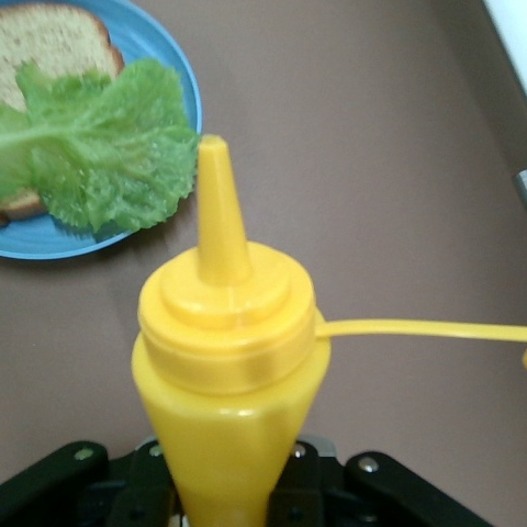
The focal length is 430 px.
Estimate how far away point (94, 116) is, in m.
0.278
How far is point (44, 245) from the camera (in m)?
0.285
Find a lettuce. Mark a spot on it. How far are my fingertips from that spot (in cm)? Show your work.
Where the fingertips would meet: at (252, 420), depth ~ 16.4 cm
Lettuce: at (105, 147), depth ~ 27.7 cm
Ahead = object depth - fingertip depth = 27.7 - 16.4 = 11.3 cm
Right of the fingertips ~ -10.4 cm
Down from the fingertips ~ -13.7 cm
Total distance = sqrt(ahead**2 + right**2 + down**2) = sqrt(11.3**2 + (-10.4)**2 + (-13.7)**2) = 20.6 cm
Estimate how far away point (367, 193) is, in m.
0.348
